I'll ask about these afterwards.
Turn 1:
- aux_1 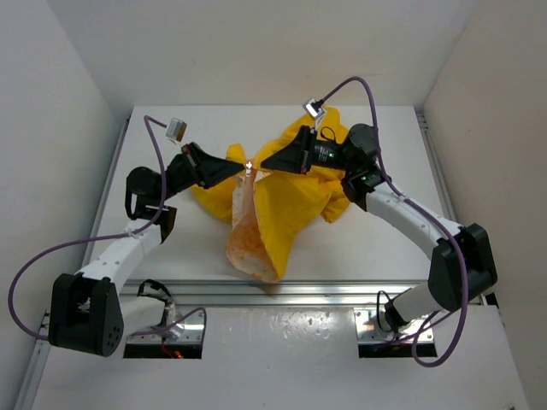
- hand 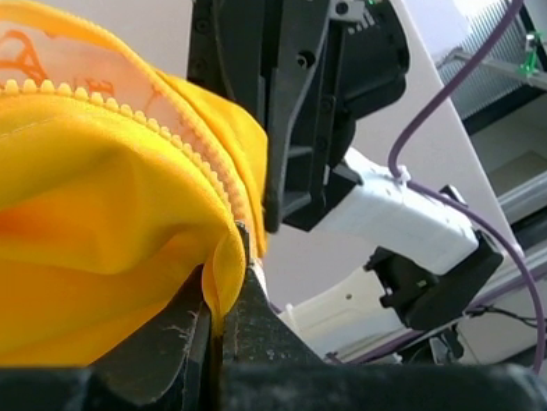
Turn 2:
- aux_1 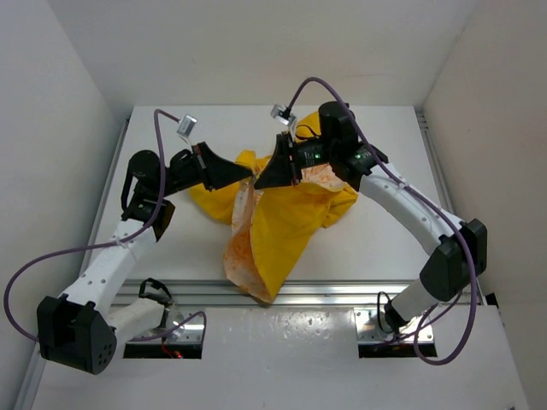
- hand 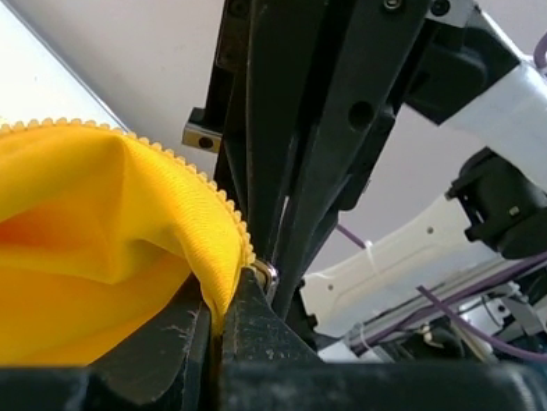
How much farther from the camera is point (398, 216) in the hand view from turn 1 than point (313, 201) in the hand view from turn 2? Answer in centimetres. 28.1 cm
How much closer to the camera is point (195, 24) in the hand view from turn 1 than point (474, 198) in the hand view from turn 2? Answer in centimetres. 25.7 cm
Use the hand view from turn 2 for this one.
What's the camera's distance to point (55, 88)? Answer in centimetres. 72.4 cm
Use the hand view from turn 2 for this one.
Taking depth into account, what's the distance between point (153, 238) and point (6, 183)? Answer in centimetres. 3.7 cm
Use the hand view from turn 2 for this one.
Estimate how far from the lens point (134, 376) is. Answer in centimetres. 7.4 cm
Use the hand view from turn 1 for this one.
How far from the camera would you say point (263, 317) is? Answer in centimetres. 10.4 cm
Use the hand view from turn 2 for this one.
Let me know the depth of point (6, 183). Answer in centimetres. 12.5 cm
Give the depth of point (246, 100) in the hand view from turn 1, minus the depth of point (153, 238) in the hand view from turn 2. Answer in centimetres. 8.6 cm
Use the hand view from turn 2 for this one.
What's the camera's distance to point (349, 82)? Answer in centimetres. 17.0 cm
